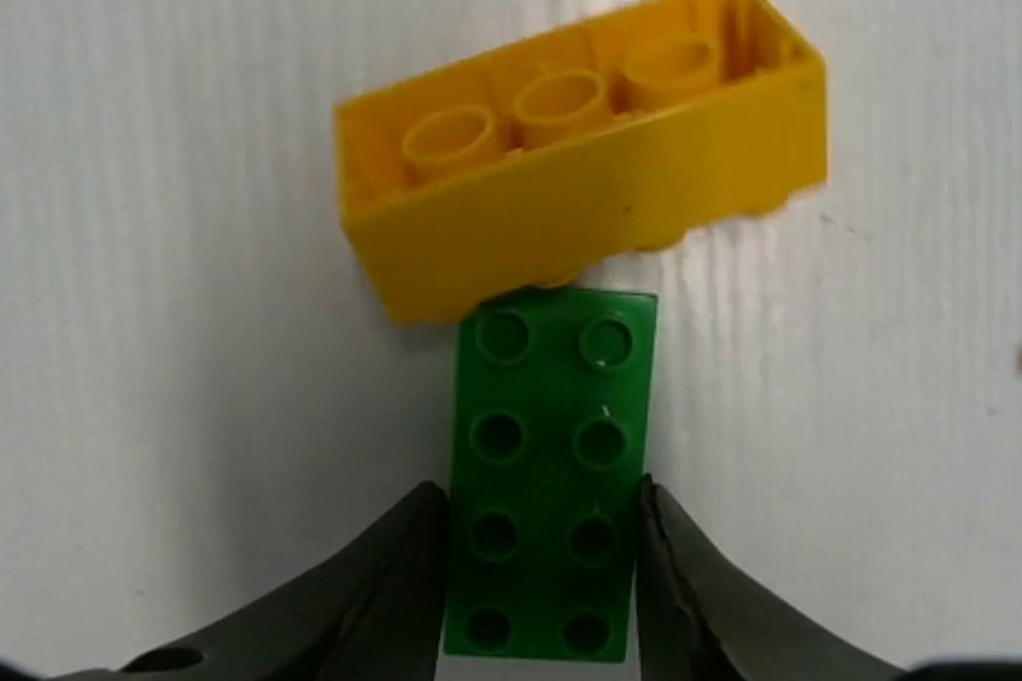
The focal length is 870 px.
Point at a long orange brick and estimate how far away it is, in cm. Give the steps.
Location: (578, 139)
Opposite edges: (345, 232), (824, 66)
Apparent span = sqrt((824 - 345)^2 + (232 - 66)^2) = 507 px
True span: about 6.4 cm
Distance = focal length * true span / apparent span = 870 * 6.4 / 507 = 11.0 cm
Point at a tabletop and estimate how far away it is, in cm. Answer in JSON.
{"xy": [1018, 596], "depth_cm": 15.8}
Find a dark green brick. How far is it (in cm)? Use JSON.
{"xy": [551, 444], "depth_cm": 13.5}
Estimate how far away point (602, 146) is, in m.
0.106
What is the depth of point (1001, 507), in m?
0.155
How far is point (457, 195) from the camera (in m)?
0.109
